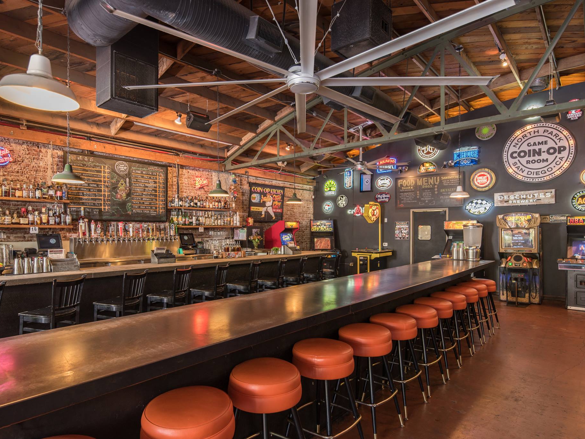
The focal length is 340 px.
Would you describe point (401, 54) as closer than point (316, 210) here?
Yes

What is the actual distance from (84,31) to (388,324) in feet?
11.7

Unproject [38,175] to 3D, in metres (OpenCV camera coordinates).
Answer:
(-4.52, -0.79, 5.86)

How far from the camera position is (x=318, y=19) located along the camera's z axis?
14.4 ft

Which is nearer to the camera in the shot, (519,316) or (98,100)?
(98,100)

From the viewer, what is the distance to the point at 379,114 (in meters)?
3.95

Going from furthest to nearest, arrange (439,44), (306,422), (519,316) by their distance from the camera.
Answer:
(519,316), (439,44), (306,422)

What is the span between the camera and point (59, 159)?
241 inches

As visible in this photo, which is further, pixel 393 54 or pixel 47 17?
pixel 393 54

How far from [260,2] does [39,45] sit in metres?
2.44

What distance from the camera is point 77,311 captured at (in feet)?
11.0

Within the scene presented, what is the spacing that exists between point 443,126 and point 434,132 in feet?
0.50

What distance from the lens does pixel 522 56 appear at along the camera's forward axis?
6.04 metres

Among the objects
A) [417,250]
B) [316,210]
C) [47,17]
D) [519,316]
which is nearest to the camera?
[47,17]

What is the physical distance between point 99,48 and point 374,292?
3.59 meters

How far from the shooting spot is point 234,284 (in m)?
4.83

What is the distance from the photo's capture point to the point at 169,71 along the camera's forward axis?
196 inches

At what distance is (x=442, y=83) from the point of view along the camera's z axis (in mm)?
2977

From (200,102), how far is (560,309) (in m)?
7.83

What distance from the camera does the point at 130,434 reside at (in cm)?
154

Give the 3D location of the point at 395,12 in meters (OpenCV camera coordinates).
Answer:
(1.37, -2.76, 4.58)

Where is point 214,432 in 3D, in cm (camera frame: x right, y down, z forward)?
(-30, 80, 127)

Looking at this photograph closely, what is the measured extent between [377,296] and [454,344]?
1867 mm
